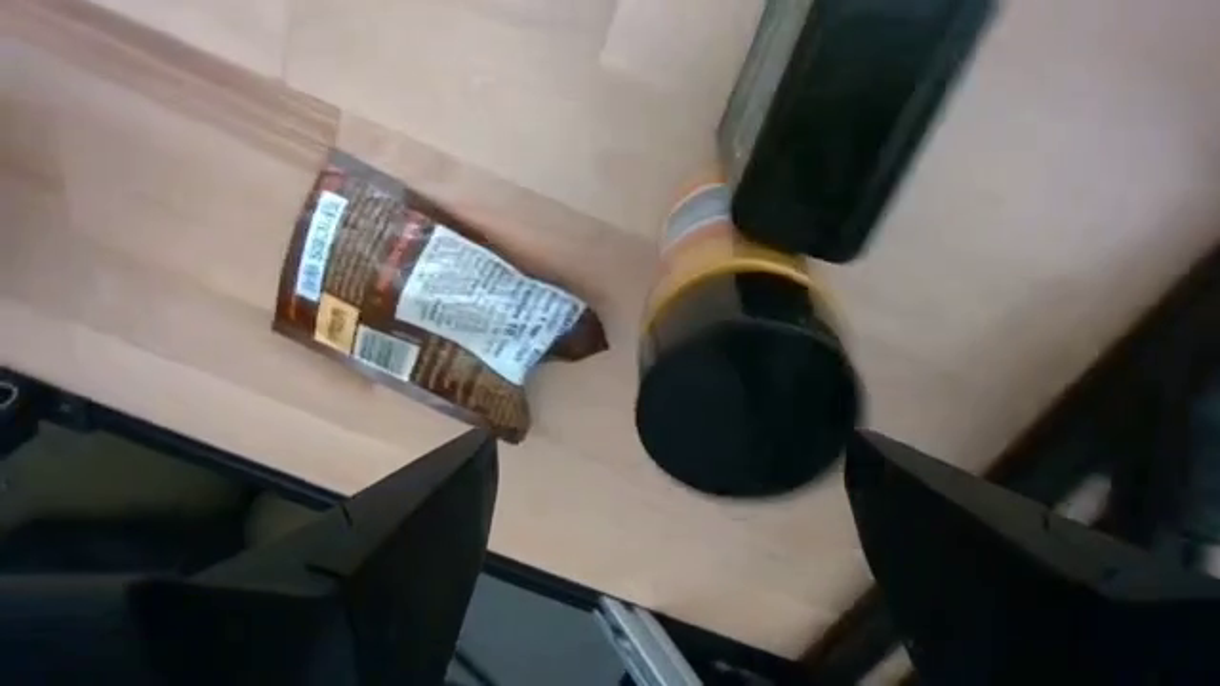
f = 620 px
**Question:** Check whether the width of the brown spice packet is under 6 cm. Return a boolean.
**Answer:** False

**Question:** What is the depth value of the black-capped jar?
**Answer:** The black-capped jar appears at a camera distance of 11.2 cm.

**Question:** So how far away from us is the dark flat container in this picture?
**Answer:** The image puts the dark flat container at a depth of 11.5 cm.

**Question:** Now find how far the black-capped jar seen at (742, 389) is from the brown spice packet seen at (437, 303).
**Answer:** A string stretched from the brown spice packet to the black-capped jar would measure 14.7 cm.

